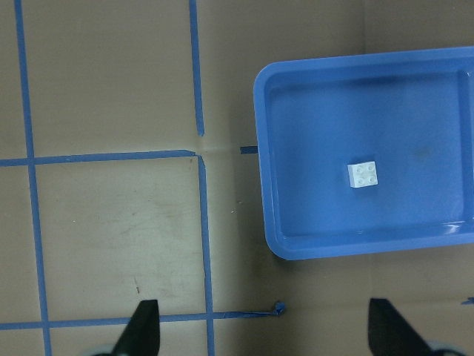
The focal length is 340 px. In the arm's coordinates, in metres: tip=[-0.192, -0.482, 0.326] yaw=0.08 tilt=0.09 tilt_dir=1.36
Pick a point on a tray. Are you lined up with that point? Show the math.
Tray: pixel (312, 111)
Going straight down, the gripper lands at: (243, 213)
Error right in the image ≈ 0.101 m
Error up in the image ≈ 0.143 m
Image right, in the arm's axes = (cos(yaw), sin(yaw)) = (cos(0.08), sin(0.08)) = (0.997, 0.080)
Image up, in the arm's axes = (-sin(yaw), cos(yaw)) = (-0.080, 0.997)
Move = error right · image right + error up · image up = 0.101 · (0.997, 0.080) + 0.143 · (-0.080, 0.997) = (0.089, 0.151) m
Goal = tip + move = (-0.192, -0.482) + (0.089, 0.151) = (-0.103, -0.331) m
Length of the move = √(0.089² + 0.151²) = 0.175 m
Lined up (within 0.02 m)? 0.175 ≥ 0.02, so no
